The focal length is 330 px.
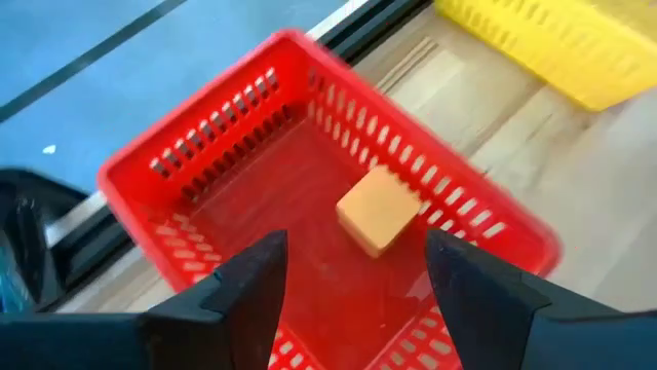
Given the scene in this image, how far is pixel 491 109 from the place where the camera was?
0.204 m

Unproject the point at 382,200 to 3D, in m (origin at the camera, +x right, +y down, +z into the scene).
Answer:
(0.024, 0.006, 0.152)

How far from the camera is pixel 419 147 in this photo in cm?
14.0

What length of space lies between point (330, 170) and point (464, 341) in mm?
126

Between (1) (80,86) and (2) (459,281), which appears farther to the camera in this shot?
(1) (80,86)

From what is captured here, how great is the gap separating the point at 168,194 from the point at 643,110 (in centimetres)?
27.7

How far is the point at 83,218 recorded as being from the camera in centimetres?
17.9

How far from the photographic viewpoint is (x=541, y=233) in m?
0.119

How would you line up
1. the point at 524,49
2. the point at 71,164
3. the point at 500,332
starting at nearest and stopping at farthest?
the point at 500,332
the point at 524,49
the point at 71,164

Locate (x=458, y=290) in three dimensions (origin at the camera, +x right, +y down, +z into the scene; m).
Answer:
(0.033, 0.026, 0.085)

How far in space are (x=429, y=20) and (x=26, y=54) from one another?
1247 mm

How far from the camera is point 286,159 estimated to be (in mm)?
197

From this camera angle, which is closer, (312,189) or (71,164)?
(312,189)

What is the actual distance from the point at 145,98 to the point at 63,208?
836 mm

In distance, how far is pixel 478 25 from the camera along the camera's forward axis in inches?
8.50

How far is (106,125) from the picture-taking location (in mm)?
884

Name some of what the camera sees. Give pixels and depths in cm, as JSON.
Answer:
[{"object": "red bin", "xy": [206, 154], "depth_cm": 17.3}, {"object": "orange block", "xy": [379, 210], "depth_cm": 15.0}]

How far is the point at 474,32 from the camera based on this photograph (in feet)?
0.733
